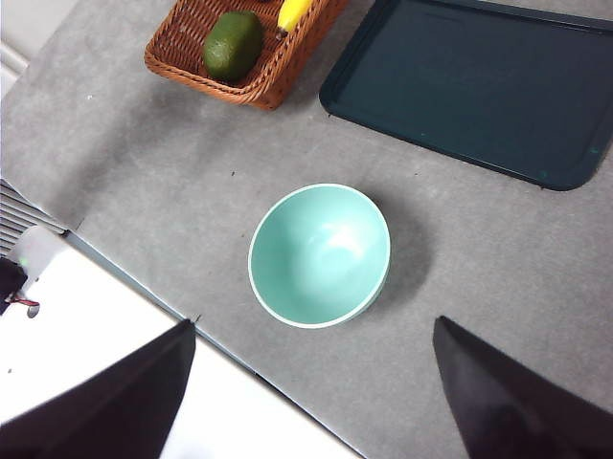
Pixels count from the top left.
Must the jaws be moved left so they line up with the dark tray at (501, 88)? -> No
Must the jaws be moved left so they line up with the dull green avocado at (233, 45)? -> Yes
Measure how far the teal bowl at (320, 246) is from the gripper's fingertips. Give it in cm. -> About 27.5 centimeters straight-line.
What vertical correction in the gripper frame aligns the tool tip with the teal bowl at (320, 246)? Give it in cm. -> Move 8.7 centimeters down.
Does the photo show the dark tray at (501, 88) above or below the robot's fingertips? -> In the photo, the dark tray at (501, 88) is above the robot's fingertips.
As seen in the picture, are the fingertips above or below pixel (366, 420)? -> The fingertips appear above pixel (366, 420) in the picture.
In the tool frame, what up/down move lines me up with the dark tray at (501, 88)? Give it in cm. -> Shift 4.8 centimeters up.
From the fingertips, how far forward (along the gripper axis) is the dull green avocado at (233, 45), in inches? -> Looks like 15.8 inches.
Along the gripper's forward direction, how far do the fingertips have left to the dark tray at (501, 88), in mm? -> Around 308 millimeters forward.
